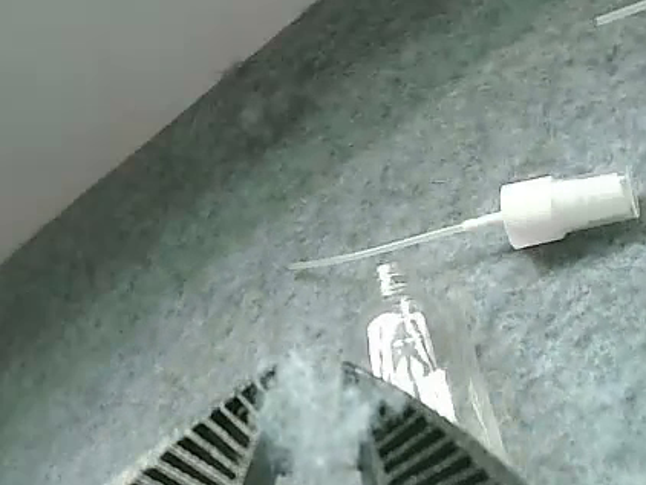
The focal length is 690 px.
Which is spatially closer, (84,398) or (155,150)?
(84,398)

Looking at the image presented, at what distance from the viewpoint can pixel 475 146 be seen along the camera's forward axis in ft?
0.94

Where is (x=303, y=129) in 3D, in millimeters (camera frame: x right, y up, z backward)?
(-10, 61, -372)

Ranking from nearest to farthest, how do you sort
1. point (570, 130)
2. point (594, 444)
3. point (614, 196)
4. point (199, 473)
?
point (199, 473) < point (594, 444) < point (614, 196) < point (570, 130)

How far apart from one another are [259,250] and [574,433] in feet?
0.59

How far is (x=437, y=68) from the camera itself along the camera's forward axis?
33.2 cm

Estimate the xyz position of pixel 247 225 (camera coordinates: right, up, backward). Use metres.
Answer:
(-0.039, 0.009, -0.354)

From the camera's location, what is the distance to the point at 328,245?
30.8cm

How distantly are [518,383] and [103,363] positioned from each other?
0.775 ft

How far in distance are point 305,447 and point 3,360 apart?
38.6 centimetres

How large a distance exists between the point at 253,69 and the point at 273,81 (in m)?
0.03

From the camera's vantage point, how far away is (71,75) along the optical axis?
44.7cm

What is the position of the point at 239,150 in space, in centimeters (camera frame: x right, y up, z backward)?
(-4.8, 5.3, -39.9)

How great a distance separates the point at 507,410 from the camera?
21.3 cm

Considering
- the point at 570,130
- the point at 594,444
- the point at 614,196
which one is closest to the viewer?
the point at 594,444

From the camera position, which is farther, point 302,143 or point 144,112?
point 144,112

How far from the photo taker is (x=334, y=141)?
349 millimetres

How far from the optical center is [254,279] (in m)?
0.33

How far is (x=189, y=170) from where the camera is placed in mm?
423

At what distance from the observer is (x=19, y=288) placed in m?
0.48

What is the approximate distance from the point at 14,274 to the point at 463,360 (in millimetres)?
379

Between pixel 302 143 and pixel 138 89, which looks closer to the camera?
pixel 302 143

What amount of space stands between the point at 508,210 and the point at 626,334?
0.05m
